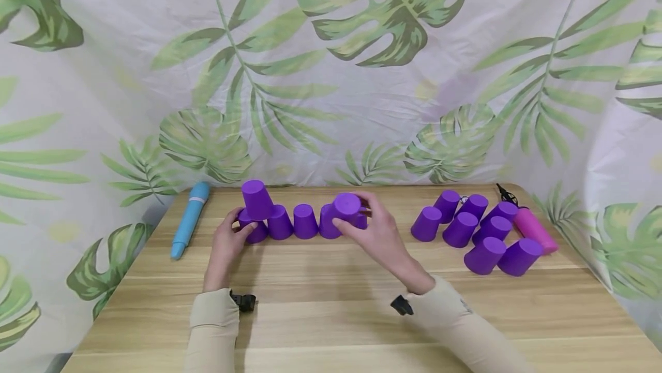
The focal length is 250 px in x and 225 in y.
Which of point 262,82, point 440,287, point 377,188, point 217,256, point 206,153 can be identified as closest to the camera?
point 440,287

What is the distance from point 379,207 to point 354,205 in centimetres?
4.1

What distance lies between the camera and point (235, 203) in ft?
2.25

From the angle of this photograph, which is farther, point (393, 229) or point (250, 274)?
point (250, 274)

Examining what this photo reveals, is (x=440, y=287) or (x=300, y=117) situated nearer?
(x=440, y=287)

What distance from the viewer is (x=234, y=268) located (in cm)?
54.2

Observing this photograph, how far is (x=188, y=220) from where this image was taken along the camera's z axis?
1.977ft

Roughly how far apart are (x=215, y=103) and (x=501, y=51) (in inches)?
23.28

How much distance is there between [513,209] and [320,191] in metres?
0.48

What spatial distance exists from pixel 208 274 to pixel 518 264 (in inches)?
23.57

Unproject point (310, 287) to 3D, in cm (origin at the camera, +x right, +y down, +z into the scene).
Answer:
(-6.6, 22.7, 51.1)

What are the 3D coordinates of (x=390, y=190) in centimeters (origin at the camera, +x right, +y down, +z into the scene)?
(14.1, 1.1, 74.9)

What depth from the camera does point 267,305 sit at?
0.48m

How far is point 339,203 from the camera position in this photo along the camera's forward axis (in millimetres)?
396

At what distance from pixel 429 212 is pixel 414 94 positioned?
0.29 metres

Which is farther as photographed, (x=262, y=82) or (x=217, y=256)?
(x=262, y=82)

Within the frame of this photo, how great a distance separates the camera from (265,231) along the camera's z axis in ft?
1.96

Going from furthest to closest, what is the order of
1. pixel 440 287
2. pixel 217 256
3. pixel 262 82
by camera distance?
1. pixel 262 82
2. pixel 217 256
3. pixel 440 287

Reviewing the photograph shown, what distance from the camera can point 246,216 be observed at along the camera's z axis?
541 millimetres

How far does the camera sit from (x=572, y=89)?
1.759 ft

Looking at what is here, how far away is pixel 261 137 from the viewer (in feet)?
1.95

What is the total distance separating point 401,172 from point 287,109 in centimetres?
35.7

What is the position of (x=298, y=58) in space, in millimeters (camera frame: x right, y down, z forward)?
(-87, -281, 493)
